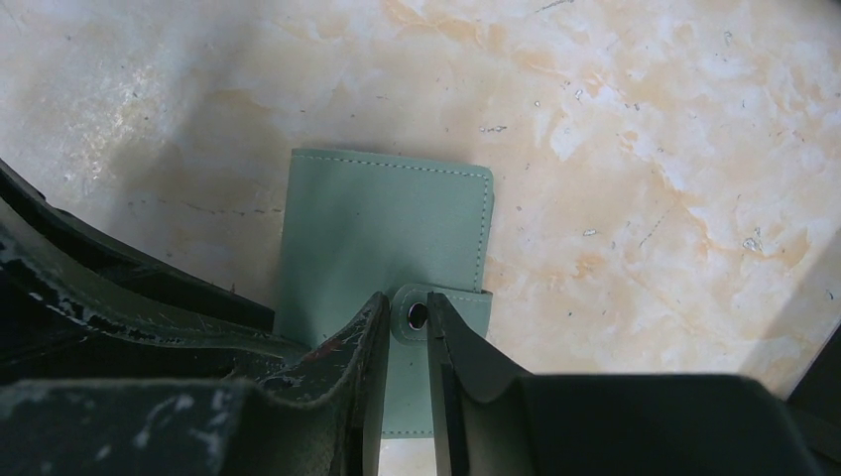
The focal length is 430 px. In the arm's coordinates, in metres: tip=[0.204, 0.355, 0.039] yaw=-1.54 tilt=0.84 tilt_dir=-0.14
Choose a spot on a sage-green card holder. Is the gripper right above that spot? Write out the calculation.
Sage-green card holder: pixel (387, 220)
Going straight down, the gripper lands at: (408, 298)
Error right in the picture ≈ -0.007 m
Error up in the picture ≈ 0.027 m
Picture right, in the arm's axes = (cos(yaw), sin(yaw)) = (cos(-1.54), sin(-1.54)) = (0.031, -1.000)
Picture up, in the arm's axes = (-sin(yaw), cos(yaw)) = (1.000, 0.031)
Move = error right * picture right + error up * picture up = -0.007 * (0.031, -1.000) + 0.027 * (1.000, 0.031) = (0.027, 0.008) m
Target = tip + move = (0.204, 0.355) + (0.027, 0.008) = (0.231, 0.363) m
Distance to move = sqrt(0.027^2 + 0.008^2) = 0.028 m
Lined up (within 0.02 m)? 0.028 >= 0.02, so no
